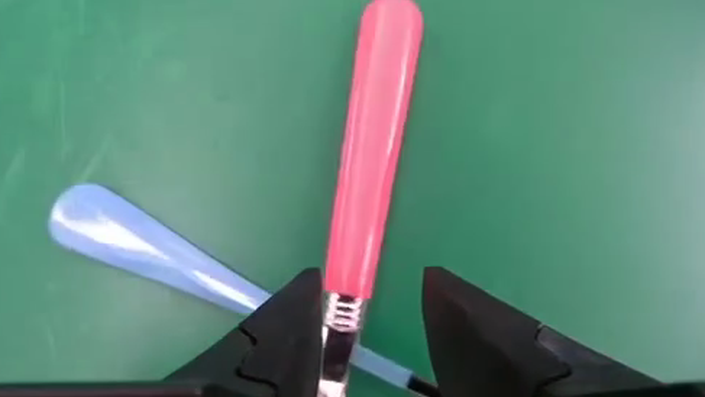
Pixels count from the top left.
* **fingertip plane to the pale blue fork near (138, 249):** 27 millimeters.
* **left/right shift for the pale blue fork near (138, 249):** 66 millimeters to the left.
